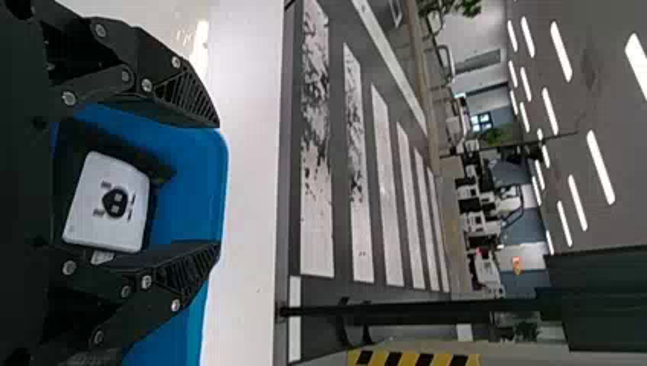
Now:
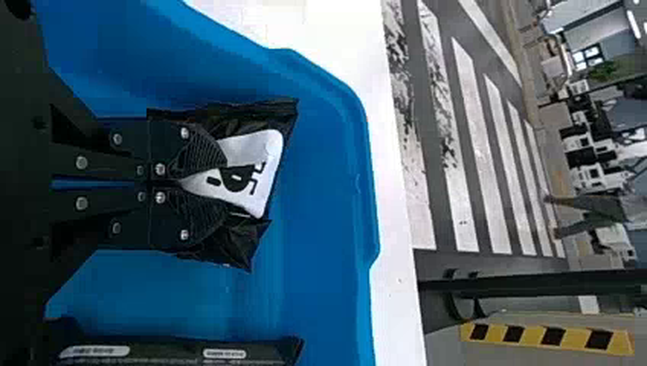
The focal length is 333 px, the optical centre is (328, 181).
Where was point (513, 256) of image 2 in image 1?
[404, 289]
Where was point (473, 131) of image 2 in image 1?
[381, 171]
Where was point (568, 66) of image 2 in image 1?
[464, 126]
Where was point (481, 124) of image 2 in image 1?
[389, 165]
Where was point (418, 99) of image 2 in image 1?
[334, 135]
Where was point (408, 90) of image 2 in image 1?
[325, 125]
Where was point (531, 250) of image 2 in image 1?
[421, 284]
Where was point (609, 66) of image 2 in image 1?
[495, 132]
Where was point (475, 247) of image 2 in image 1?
[370, 278]
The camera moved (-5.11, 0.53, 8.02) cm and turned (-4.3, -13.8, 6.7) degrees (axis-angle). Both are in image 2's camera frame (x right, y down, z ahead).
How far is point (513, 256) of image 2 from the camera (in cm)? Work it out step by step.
In image 1: (404, 289)
Lens distortion: small
Corrected for the turn = (404, 289) rotated by (4.3, 13.8, -6.7) degrees = (504, 256)
Parallax in x = 504 - 513 = -9 px, too small to triangulate
Depth by eye ~ 312.5 cm
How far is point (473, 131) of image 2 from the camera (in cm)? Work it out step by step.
In image 1: (381, 171)
Lens distortion: small
Corrected for the turn = (381, 171) rotated by (4.3, 13.8, -6.7) degrees = (465, 133)
Parallax in x = 465 - 473 = -8 px, too small to triangulate
Depth by eye ~ 318.5 cm
